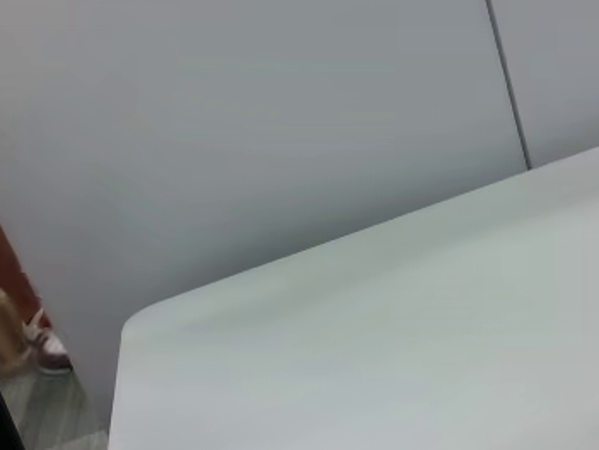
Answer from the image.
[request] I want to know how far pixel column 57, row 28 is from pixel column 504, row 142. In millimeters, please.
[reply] Estimated: 339 mm.
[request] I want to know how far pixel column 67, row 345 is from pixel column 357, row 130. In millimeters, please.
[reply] Estimated: 292 mm.
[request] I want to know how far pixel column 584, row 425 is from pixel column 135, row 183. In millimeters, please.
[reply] Estimated: 407 mm.
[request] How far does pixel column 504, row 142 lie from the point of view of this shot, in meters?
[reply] Pixel column 504, row 142 sits about 0.792 m away.
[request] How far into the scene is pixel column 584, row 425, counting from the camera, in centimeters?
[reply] 48.9 cm from the camera.
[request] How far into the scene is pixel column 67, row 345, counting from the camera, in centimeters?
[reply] About 83.6 cm from the camera.
